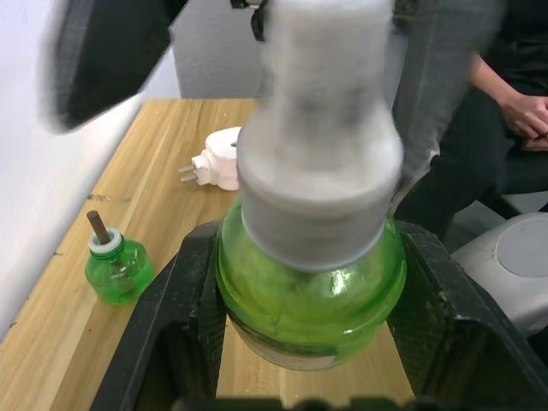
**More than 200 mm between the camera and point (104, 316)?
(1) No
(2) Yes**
2

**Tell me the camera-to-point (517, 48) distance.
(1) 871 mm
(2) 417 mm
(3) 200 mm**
1

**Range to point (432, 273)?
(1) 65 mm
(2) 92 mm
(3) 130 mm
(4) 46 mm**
1

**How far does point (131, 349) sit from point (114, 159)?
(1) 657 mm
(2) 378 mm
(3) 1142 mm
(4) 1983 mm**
2

